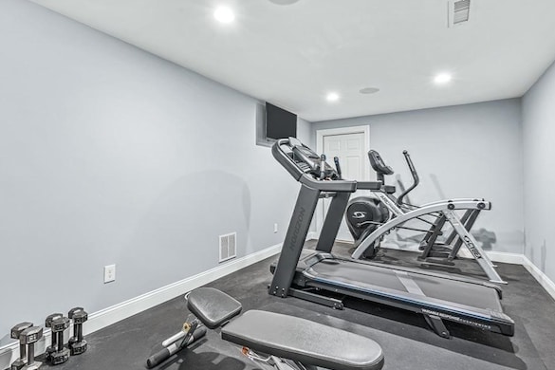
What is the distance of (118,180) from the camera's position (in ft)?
7.35

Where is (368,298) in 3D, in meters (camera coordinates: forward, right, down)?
(2.31, 0.74, 0.93)

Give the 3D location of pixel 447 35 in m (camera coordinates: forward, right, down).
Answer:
(2.21, 1.31, -1.16)

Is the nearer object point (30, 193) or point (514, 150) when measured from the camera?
point (30, 193)

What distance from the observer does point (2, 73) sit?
5.39ft

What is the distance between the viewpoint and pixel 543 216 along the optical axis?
301cm

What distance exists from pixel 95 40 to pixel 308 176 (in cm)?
198

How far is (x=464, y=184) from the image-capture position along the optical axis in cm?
418

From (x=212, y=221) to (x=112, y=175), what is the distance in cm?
119

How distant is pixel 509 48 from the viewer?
2.44m

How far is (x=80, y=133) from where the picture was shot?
78.5 inches

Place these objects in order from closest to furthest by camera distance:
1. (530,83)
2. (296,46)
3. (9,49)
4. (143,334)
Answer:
(9,49) < (143,334) < (296,46) < (530,83)

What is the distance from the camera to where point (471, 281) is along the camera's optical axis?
2537 mm

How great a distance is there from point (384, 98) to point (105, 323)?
393cm

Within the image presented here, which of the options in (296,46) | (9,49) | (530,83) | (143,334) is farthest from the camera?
(530,83)

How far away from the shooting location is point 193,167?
9.58 ft

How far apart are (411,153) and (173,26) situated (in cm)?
386

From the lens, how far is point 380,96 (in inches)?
148

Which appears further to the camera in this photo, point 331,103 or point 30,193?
point 331,103

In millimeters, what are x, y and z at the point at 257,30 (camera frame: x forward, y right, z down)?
(2127, -152, -1161)

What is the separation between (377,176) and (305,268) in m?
2.34

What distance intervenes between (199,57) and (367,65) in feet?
5.28

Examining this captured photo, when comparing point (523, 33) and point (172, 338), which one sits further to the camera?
point (523, 33)
